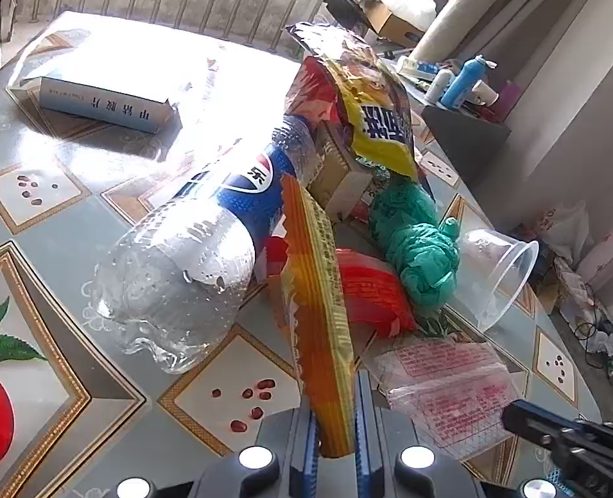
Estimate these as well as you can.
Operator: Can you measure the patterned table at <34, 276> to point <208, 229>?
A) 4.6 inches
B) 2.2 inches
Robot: A) 4.6 inches
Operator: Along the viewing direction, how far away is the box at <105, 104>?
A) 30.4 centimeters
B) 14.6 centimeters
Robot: A) 30.4 centimeters
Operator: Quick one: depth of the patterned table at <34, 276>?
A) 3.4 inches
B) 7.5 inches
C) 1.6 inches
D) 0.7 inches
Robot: B) 7.5 inches
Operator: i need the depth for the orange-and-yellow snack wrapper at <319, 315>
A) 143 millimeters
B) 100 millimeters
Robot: B) 100 millimeters
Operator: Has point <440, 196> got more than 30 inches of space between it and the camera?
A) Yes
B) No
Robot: B) No
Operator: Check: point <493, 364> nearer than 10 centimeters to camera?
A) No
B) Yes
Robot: A) No
